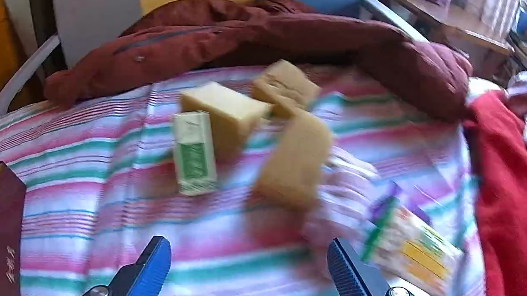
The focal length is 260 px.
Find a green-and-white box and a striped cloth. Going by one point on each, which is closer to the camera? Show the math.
Green-and-white box: pixel (194, 152), depth: about 22.1 cm
Striped cloth: pixel (87, 178), depth: about 26.7 cm
Depths: 22.1 < 26.7
Closer: green-and-white box
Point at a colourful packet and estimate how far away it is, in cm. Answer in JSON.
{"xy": [412, 246], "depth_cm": 16.9}
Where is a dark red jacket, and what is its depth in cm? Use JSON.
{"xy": [271, 37], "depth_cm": 33.9}
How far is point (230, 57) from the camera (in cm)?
36.7
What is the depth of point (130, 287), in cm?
7.6
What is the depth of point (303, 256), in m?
0.209
